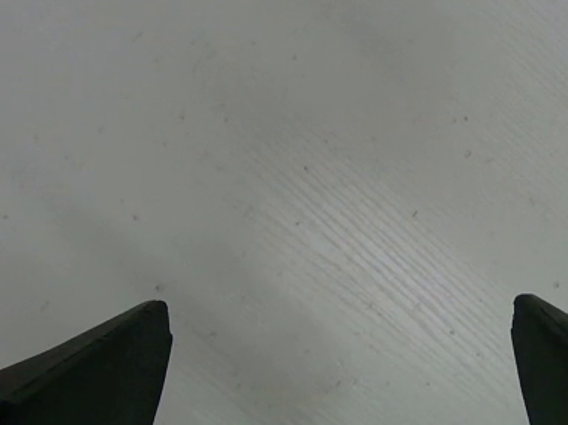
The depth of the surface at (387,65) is 308 millimetres.
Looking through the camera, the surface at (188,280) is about 287 millimetres away.
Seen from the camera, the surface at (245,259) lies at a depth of 290 millimetres.
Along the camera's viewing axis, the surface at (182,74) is 299 millimetres out.
